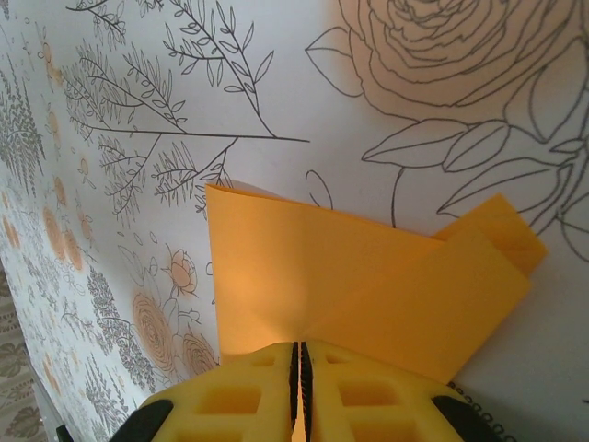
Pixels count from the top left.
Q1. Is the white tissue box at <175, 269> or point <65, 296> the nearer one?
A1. White tissue box not visible

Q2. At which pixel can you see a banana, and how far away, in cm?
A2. Can't see any banana

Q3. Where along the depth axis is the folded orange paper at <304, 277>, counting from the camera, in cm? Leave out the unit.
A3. 8.7

